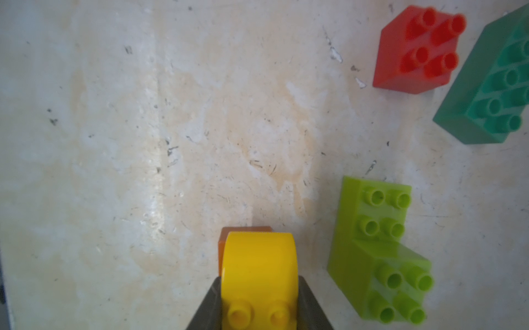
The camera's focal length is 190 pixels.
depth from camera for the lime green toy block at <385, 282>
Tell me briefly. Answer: Roughly 3.4 in from the viewpoint.
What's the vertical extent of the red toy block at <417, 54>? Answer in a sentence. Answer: I'd say 0.9 in.
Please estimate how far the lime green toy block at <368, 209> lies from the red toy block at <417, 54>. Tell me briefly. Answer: About 3.1 in.
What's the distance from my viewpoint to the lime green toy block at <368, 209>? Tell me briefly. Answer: Somewhere near 4.1 in.
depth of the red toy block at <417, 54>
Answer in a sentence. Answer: The depth is 3.8 in.
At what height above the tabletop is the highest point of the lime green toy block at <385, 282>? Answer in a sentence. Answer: Its top is 1.6 in up.
